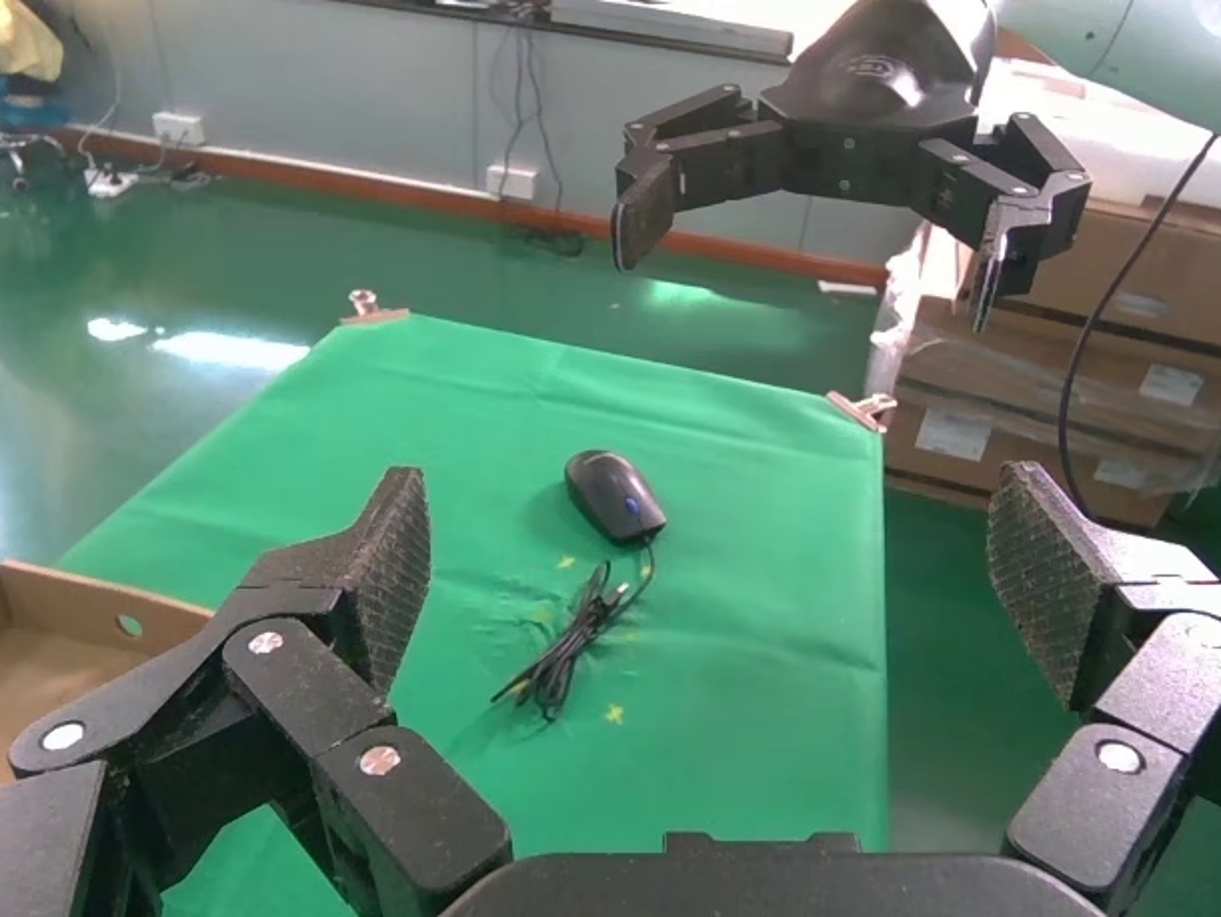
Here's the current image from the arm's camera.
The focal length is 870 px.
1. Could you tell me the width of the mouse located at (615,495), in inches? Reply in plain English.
The estimated width of the mouse located at (615,495) is 2.4 inches.
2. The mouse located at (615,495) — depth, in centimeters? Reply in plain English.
The mouse located at (615,495) sits 70.1 centimeters from the camera.
